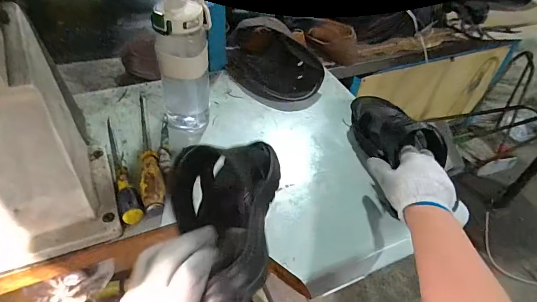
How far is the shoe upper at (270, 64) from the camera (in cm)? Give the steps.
Opposite edges: (226, 69), (324, 69)
Real size ≈ 21.4 cm
Size in the image = 324 - 226 = 98 px
Focal length ≈ 350 px
Distance = focal length * real size / size in the image = 350 * 21.4 / 98 = 76.4 cm
